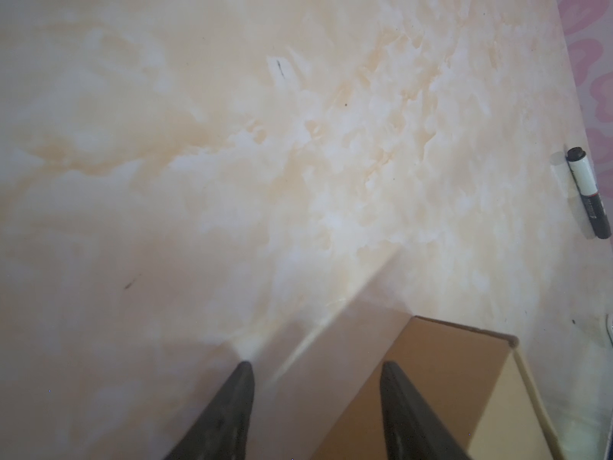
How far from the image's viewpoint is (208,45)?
10.2 cm

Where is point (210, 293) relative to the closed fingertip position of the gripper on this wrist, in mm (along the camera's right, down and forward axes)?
(-37, -29, 2)

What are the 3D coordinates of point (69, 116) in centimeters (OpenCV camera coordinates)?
(-7.1, -3.2, 8.0)

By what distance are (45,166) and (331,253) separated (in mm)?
103

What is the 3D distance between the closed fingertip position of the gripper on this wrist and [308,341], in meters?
0.021

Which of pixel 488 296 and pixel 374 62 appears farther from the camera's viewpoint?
pixel 488 296

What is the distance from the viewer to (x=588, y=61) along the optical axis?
37.0 cm

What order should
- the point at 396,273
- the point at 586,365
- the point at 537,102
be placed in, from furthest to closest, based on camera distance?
the point at 586,365 → the point at 537,102 → the point at 396,273

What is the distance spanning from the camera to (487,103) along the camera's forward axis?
0.213m

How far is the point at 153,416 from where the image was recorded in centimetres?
8.5

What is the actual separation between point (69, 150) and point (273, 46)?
8.6 centimetres

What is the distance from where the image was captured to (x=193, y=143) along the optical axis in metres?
0.096

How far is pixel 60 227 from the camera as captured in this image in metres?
0.077

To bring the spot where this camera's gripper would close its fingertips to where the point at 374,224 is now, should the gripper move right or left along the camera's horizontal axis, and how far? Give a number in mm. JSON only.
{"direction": "right", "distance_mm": 35}

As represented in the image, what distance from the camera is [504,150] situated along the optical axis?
0.224 m

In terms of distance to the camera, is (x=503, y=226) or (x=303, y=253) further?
(x=503, y=226)

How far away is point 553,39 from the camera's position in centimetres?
31.4

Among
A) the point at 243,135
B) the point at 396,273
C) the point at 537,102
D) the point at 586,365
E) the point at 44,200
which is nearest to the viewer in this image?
the point at 44,200

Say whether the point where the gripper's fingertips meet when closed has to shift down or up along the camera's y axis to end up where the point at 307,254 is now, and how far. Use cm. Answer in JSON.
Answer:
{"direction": "up", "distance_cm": 4.0}

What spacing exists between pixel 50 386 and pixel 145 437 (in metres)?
0.031

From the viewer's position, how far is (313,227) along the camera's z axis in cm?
11.9

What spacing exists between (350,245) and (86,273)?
0.102m

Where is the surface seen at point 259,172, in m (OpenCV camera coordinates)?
(-0.020, -0.022, 0.108)

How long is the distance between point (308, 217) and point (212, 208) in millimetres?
42

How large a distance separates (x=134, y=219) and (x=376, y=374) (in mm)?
124

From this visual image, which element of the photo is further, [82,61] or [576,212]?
[576,212]

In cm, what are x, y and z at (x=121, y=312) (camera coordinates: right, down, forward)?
(-5.8, 2.4, 8.3)
